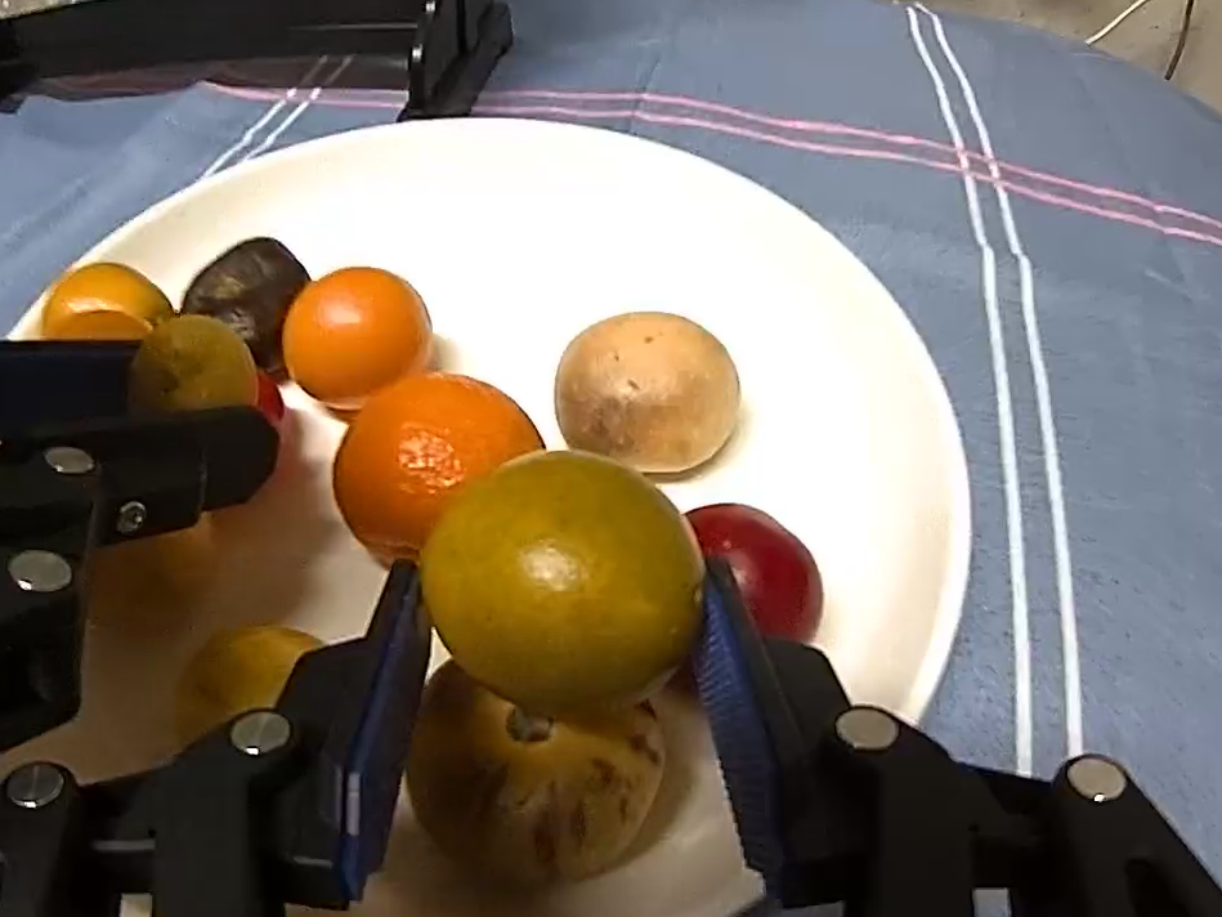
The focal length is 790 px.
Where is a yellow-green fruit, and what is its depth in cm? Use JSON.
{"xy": [559, 572], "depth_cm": 9.8}
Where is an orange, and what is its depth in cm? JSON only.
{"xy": [430, 432], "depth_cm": 15.1}
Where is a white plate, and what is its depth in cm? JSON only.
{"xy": [523, 228], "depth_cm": 25.0}
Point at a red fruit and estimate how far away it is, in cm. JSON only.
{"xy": [773, 566], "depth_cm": 13.7}
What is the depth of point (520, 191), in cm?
25.4
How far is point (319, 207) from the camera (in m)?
0.253
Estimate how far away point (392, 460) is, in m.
0.152
